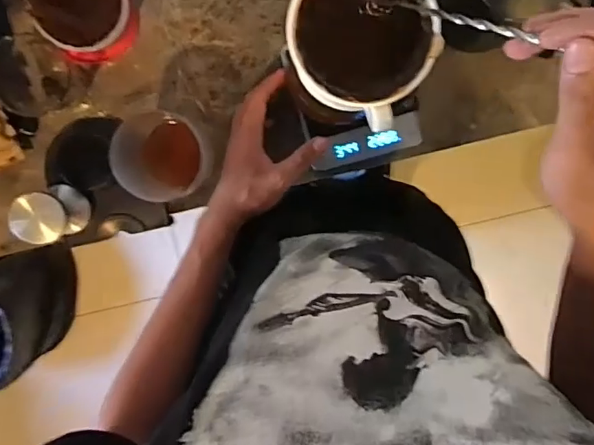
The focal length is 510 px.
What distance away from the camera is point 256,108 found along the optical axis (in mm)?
531

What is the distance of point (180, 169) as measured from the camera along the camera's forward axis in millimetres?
601

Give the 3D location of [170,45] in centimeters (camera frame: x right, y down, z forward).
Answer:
(-14.3, -20.2, 58.5)

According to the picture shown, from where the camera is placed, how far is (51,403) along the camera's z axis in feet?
5.303

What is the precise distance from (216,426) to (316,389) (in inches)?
2.15

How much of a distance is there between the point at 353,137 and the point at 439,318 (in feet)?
0.901

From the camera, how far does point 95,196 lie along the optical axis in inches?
23.05

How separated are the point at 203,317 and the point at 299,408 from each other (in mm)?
259

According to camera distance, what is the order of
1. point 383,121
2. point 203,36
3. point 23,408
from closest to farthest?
point 383,121 → point 203,36 → point 23,408

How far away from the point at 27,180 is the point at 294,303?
0.410m

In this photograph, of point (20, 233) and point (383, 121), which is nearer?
point (383, 121)

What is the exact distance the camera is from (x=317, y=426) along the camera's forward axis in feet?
0.821

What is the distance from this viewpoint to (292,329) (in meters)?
0.337

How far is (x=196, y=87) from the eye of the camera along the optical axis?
0.591 meters

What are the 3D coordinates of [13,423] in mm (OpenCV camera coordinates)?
(-848, 604, 1586)

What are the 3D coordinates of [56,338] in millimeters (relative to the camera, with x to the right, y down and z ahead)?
(-685, 332, 1502)

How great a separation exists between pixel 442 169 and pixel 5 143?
1.086m

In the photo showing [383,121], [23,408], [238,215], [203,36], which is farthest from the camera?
[23,408]

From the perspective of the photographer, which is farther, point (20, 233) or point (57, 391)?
point (57, 391)

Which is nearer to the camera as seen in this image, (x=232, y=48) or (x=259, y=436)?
(x=259, y=436)

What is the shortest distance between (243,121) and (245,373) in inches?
12.08

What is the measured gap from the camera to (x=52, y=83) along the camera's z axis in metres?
0.597

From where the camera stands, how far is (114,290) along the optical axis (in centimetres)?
164.9
